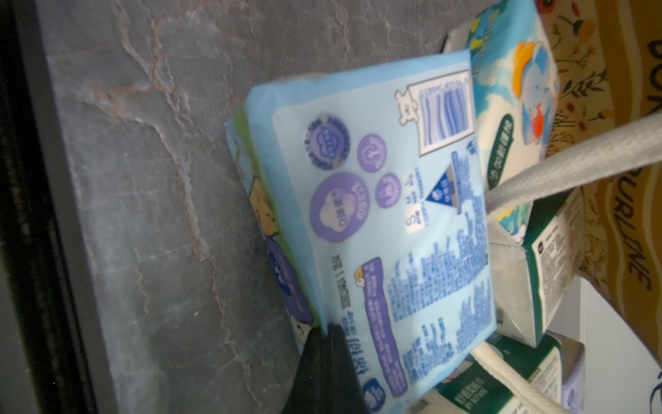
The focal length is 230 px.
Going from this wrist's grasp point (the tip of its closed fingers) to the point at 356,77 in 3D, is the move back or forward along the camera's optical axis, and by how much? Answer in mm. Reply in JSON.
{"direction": "back", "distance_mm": 17}

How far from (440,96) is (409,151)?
1.06 inches

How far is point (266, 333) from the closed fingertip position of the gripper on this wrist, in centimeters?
4.6

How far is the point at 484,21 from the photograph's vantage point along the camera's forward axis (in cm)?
16.4

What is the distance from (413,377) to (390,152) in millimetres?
90

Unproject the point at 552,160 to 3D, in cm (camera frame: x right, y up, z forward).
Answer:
(9.7, 1.8, 9.8)

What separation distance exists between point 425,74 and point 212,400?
6.57 inches

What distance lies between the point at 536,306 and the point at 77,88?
11.62 inches

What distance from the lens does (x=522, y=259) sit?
0.172 metres

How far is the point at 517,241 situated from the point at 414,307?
0.381 ft

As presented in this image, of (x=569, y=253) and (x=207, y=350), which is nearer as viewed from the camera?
(x=207, y=350)

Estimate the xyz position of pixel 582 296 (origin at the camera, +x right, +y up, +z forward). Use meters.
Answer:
(0.550, -0.179, 0.491)

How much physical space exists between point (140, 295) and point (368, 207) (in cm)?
9.9

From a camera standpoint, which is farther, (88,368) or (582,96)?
(582,96)

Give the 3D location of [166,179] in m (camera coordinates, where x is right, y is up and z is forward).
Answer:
(-0.068, 0.011, 0.100)

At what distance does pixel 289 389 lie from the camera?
5.28 inches

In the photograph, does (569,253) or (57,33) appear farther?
(569,253)

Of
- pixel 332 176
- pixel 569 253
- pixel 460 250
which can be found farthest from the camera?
pixel 569 253

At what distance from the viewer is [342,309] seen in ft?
0.274

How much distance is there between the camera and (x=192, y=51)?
4.05 inches

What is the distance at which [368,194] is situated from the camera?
0.083m

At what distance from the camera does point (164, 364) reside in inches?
4.00

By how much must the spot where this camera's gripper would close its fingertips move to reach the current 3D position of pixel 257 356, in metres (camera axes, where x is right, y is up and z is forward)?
(-0.036, -0.024, 0.028)

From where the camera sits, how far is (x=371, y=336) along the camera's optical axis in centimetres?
8.9

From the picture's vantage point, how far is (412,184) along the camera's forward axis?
9.2cm

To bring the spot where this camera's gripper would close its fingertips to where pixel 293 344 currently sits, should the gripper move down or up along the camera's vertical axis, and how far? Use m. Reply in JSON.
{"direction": "down", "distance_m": 0.024}

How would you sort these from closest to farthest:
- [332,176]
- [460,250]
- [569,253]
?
[332,176]
[460,250]
[569,253]
